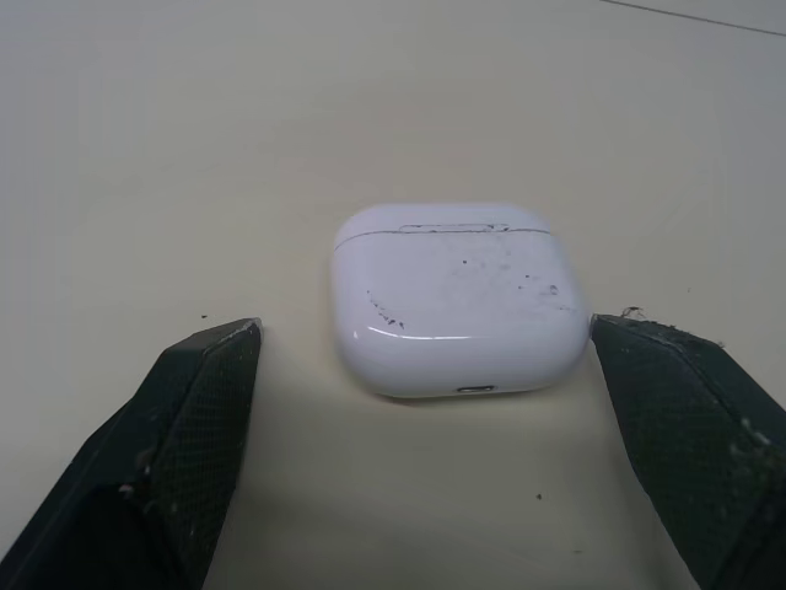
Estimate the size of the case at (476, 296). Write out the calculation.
Real span ≈ 5.0 cm
Opposite edges: (334, 306), (580, 290)
Span in the image = √((580 − 334)² + (306 − 290)²) = 247 px
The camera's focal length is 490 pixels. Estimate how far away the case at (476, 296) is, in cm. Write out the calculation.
Distance from the camera = focal length × real span / span in the image = 490 × 5.0 / 247 = 9.9 cm
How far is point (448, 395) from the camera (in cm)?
9.4
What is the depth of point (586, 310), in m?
0.098
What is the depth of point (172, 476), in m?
0.060
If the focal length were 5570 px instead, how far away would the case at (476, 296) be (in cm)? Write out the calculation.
Distance from the camera = focal length × real span / span in the image = 5570 × 5.0 / 247 = 112.8 cm
